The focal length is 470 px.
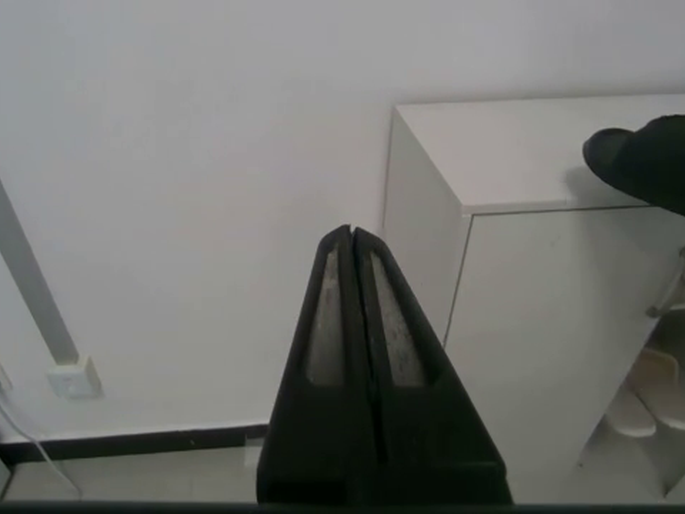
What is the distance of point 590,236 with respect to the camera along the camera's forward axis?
0.373 metres

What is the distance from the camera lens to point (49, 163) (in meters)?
0.509

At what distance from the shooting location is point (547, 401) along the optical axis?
1.636 feet

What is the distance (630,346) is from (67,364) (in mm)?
719

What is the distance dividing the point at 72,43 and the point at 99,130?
0.291ft

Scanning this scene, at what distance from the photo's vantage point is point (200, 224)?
58.0 centimetres

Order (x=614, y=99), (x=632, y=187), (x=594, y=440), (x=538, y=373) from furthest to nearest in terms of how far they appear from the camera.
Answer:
(x=594, y=440), (x=614, y=99), (x=538, y=373), (x=632, y=187)

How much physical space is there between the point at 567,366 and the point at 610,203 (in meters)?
0.183

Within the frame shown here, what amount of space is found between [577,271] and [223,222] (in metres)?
0.397

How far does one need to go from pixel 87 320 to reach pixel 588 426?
25.82 inches

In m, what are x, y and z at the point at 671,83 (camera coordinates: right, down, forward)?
(0.398, -0.211, 0.592)

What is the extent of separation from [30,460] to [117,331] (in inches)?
14.29

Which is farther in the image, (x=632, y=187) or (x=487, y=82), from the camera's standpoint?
(x=487, y=82)

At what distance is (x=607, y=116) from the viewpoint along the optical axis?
0.506 m

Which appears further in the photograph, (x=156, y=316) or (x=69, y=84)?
(x=156, y=316)

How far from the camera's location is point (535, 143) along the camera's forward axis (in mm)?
436

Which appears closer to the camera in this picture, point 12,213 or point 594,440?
point 12,213

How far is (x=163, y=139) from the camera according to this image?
514 millimetres

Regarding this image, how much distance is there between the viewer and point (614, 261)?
0.394 metres

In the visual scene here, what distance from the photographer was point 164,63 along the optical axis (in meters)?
0.474

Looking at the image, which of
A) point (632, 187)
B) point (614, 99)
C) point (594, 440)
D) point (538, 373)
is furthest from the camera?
point (594, 440)

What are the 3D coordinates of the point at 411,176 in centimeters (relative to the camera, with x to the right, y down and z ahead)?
(6.7, -8.0, 46.9)

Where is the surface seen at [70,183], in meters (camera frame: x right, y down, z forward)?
(-0.319, -0.086, 0.525)
